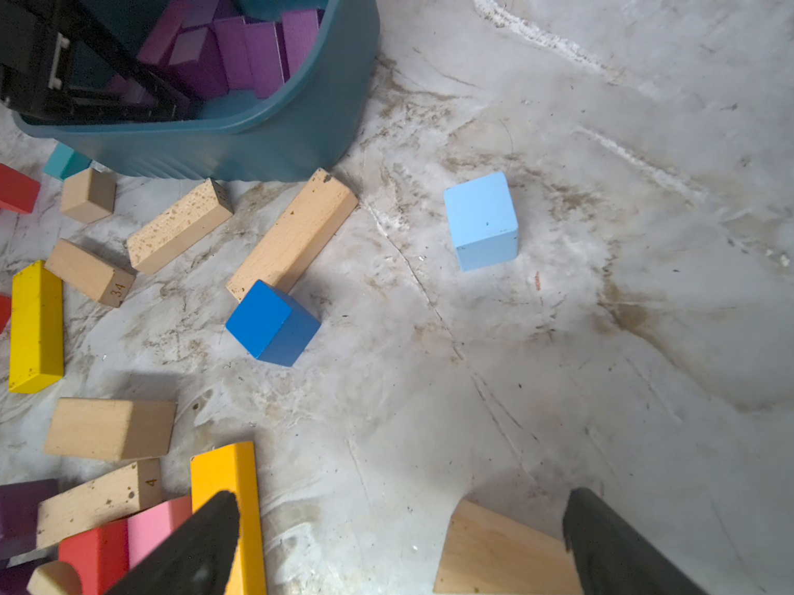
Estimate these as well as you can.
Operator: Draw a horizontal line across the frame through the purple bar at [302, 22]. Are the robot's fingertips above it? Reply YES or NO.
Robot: NO.
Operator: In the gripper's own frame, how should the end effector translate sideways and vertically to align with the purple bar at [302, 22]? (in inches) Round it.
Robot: It's 3 in to the left and 6 in up in the gripper's frame.
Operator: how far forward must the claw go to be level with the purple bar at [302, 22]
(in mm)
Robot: About 227 mm.
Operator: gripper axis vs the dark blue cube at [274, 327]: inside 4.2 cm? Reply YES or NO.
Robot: NO
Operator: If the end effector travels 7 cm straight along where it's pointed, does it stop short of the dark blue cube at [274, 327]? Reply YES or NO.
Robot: YES
